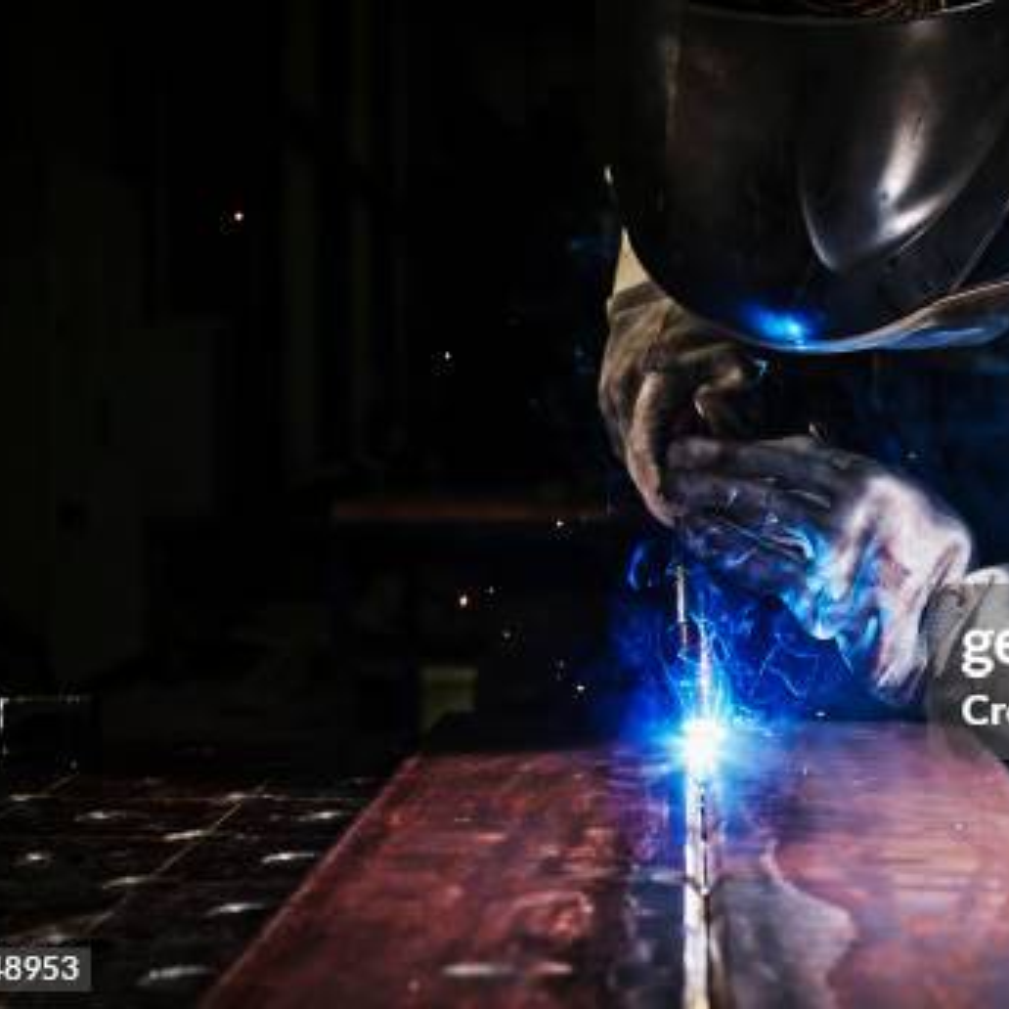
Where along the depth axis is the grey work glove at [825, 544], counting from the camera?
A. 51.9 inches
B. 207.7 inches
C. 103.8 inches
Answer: A
